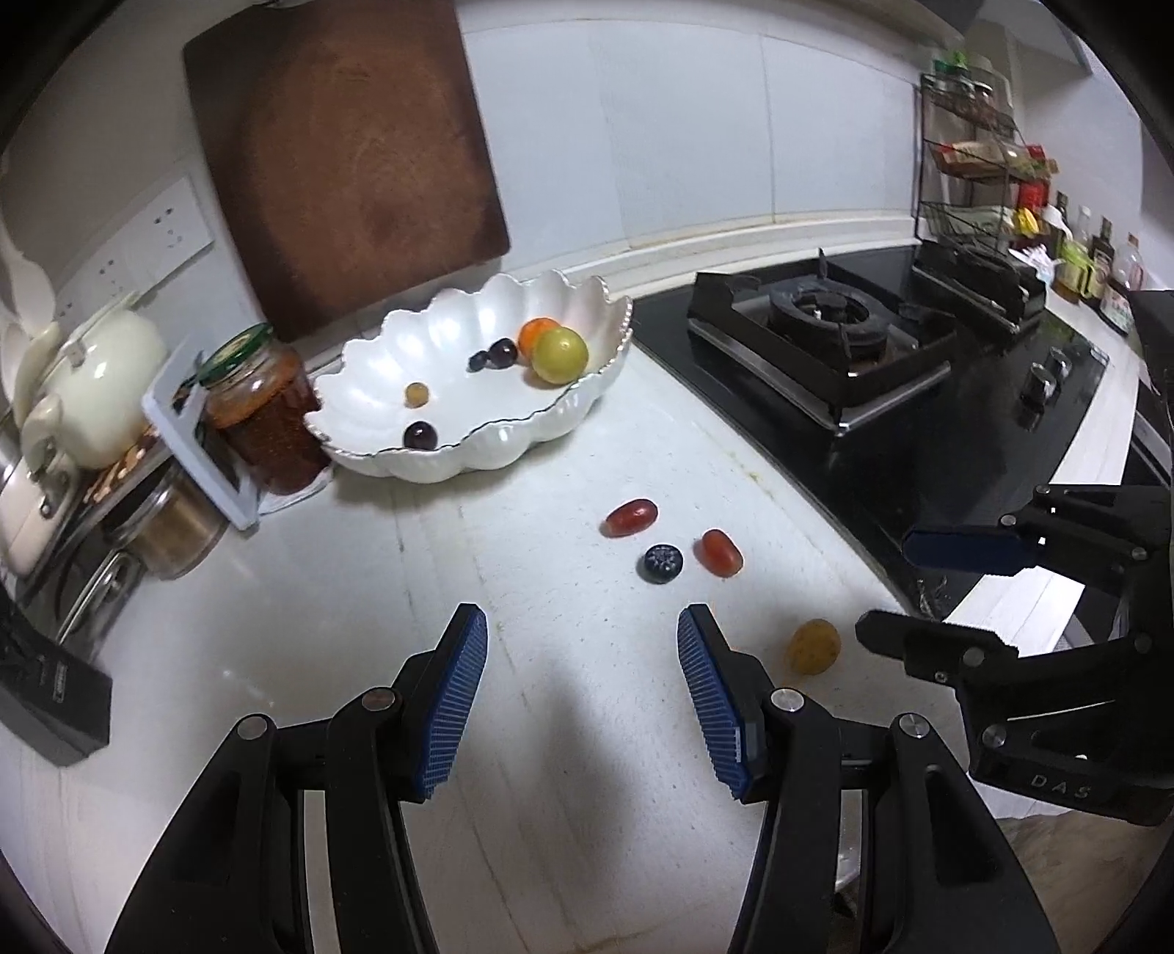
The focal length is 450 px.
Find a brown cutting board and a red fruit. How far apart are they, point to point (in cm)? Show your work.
Brown cutting board: at (356, 213), depth: about 32.8 cm
Red fruit: at (629, 518), depth: about 26.8 cm
Difference across the image: about 37.3 cm
Depth difference = 32.8 - 26.8 = 6.0 cm
Total distance = sqrt(difference across the image^2 + depth difference^2) = sqrt(37.3^2 + 6.0^2) = 37.8 cm
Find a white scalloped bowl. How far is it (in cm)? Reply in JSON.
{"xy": [356, 419], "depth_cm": 36.3}
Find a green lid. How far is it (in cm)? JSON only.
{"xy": [230, 356], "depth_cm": 27.0}
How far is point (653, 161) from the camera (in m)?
0.427
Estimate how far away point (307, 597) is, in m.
0.281
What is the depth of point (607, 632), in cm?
23.5
